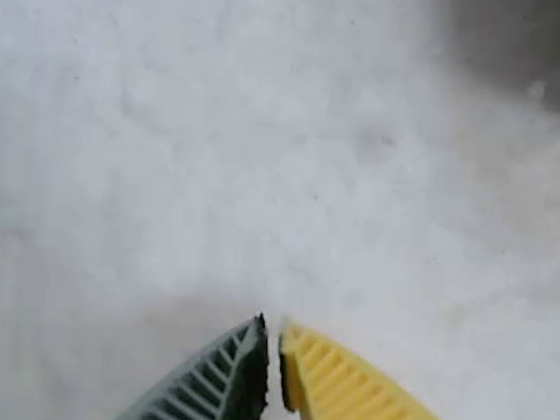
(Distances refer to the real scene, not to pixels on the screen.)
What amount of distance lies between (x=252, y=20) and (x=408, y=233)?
8.0cm

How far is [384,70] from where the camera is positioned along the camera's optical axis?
0.536 ft

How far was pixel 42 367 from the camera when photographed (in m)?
0.159

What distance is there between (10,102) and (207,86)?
0.199 ft

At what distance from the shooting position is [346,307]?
15.0 centimetres

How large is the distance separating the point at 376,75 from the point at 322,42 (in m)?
0.020

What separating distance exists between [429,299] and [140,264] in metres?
0.081

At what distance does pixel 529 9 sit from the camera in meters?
0.165

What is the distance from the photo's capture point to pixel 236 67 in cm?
17.2

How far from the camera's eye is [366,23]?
16.7 centimetres

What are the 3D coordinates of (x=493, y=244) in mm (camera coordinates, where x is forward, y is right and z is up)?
(152, 58, -9)

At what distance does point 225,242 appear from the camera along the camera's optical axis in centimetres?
15.8

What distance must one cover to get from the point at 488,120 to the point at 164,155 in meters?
0.093

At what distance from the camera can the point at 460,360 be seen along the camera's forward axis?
0.479 ft

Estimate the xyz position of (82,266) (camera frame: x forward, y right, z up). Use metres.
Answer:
(0.164, -0.056, -0.016)

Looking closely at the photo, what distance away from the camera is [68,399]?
156mm

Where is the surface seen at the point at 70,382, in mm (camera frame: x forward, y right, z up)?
(157, -57, -47)
